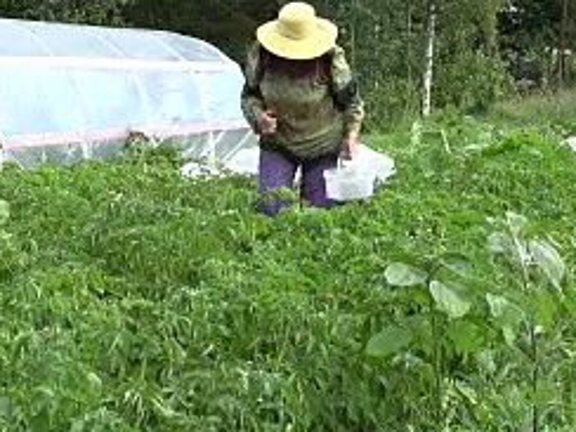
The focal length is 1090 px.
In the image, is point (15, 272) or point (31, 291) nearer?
point (31, 291)

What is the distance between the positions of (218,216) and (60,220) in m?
0.75

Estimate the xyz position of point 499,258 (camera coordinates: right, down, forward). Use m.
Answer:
(0.64, 0.13, 3.50)

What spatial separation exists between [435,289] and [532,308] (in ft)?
0.94

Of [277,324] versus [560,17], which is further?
[560,17]

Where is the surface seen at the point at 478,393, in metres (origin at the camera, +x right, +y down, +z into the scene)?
(0.50, 0.47, 3.03)

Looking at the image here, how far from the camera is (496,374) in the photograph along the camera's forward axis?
10.5 feet

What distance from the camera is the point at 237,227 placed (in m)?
4.05

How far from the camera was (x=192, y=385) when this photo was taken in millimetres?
2472

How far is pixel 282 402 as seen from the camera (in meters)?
2.55

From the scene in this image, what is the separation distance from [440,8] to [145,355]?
17387 millimetres

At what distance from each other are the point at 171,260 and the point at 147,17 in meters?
18.9

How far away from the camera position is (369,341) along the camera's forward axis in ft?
9.20

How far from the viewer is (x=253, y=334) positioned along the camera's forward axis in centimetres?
290

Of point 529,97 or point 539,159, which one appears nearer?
point 539,159

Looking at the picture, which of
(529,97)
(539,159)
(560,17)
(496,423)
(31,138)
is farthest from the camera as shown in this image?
(560,17)

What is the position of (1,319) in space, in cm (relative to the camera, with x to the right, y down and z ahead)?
(-76, 28, 284)

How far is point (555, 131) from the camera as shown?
33.6 ft

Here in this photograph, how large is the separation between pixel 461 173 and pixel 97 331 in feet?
10.1

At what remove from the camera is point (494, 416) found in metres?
2.85

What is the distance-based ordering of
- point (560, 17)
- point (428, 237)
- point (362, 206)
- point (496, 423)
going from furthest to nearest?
point (560, 17)
point (362, 206)
point (428, 237)
point (496, 423)

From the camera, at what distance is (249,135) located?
1251 centimetres

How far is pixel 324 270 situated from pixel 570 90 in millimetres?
19547
